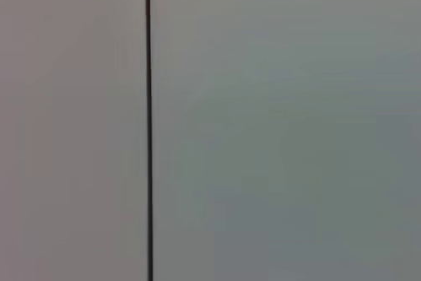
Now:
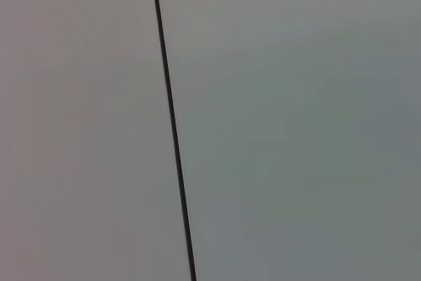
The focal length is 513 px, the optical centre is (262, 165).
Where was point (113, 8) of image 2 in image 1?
[102, 43]
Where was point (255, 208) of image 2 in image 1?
[224, 270]
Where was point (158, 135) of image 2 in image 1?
[131, 181]
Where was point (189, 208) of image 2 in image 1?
[154, 263]
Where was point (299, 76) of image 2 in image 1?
[286, 137]
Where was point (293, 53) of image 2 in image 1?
[282, 112]
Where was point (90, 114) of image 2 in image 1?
[62, 150]
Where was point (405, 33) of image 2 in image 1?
[398, 106]
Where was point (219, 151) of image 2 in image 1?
[194, 205]
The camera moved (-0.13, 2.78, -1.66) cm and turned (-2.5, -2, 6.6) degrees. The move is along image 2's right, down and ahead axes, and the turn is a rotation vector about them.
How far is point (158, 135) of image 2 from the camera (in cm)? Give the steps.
Same point in image 1: (131, 181)
Lens distortion: small
With the camera's turn undone = (131, 181) rotated by (2.5, 2, -6.6) degrees = (151, 172)
Parallax in y = 172 - 135 = 37 px
Pixels from centre = 172 - 165 = 7 px
Depth = (focal length * move down - pixels from centre * move ahead) / parallax = (513 * 2.78 - 7 * (-1.66)) / 37 = (1426.14 - (-11.62)) / 37 = 1437.76 / 37 = 38.9 cm
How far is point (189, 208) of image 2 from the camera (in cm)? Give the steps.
Same point in image 1: (154, 263)
Lens distortion: small
With the camera's turn undone = (154, 263) rotated by (2.5, 2, -6.6) degrees = (184, 250)
Parallax in y = 250 - 208 = 42 px
Pixels from centre = 250 - 165 = 85 px
Depth = (focal length * move down - pixels from centre * move ahead) / parallax = (513 * 2.78 - 85 * (-1.66)) / 42 = (1426.14 - (-141.1)) / 42 = 1567.24 / 42 = 37.3 cm
